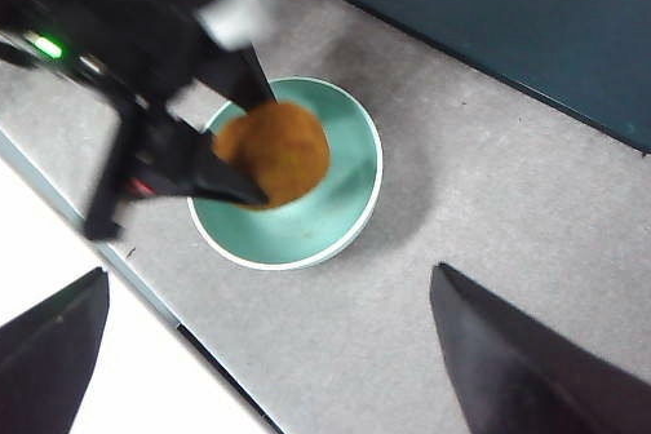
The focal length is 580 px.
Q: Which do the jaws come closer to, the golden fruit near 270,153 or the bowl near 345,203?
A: the golden fruit
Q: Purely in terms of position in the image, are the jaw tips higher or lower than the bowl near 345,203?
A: lower
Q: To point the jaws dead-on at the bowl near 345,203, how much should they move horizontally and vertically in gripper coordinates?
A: right by 1.8 inches / down by 3.7 inches
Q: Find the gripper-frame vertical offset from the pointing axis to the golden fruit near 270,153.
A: down by 1.4 inches
